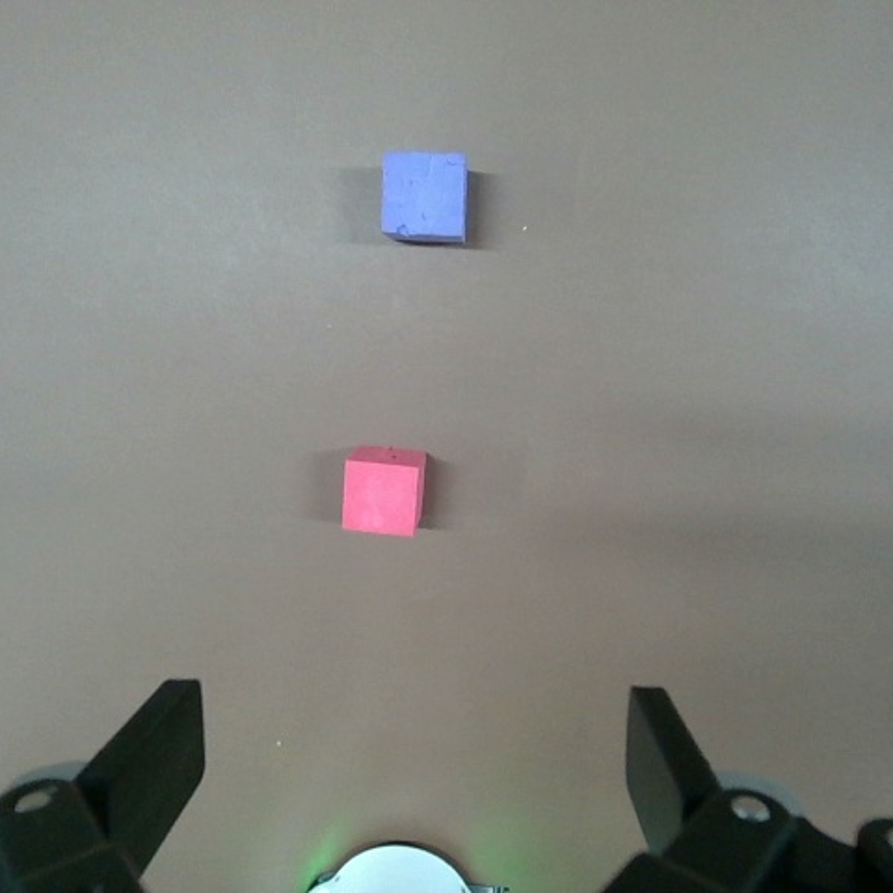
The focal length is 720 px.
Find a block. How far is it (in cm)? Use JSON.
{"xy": [425, 185], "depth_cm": 53.4}
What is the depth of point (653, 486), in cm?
63.0
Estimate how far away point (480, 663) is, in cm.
66.9
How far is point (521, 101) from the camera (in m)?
0.575
